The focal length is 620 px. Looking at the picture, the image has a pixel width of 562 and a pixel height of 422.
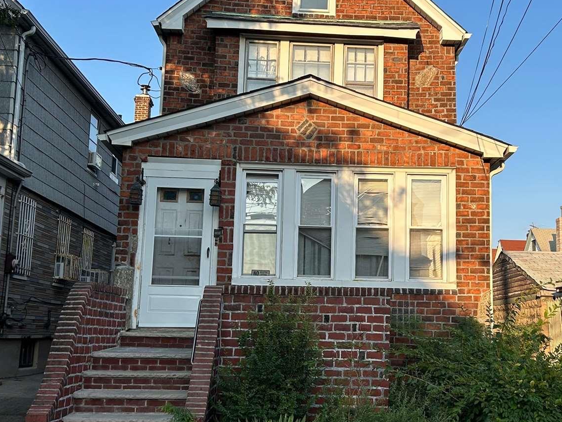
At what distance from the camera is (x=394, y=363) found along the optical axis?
8.40m

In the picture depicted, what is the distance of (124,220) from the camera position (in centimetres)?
914

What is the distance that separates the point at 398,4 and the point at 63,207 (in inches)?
368

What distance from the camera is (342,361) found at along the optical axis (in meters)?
7.63

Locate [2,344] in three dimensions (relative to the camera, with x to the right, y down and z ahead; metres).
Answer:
(-5.40, 2.63, 12.57)

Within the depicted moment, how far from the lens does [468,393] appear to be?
249 inches

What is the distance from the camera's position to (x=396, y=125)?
9164 millimetres

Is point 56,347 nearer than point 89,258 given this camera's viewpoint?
Yes

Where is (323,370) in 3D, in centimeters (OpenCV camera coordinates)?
(52, 196, 753)

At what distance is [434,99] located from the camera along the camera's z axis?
11442 mm

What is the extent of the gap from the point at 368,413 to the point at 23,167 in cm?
941

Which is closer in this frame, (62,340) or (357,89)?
(62,340)

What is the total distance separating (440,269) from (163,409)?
4.50 metres

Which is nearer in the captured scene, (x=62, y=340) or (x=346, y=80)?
(x=62, y=340)

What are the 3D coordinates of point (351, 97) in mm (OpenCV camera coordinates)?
(1059, -1676, 9155)

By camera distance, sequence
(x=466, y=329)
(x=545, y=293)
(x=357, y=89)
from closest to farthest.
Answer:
(x=466, y=329), (x=357, y=89), (x=545, y=293)

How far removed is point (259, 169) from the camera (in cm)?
922

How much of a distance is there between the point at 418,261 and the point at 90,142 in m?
11.8

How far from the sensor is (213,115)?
9.16 m

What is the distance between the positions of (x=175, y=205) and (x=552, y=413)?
584cm

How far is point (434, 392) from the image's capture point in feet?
21.8

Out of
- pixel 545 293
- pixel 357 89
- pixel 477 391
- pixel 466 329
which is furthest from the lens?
pixel 545 293

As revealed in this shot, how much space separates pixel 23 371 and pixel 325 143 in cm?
874
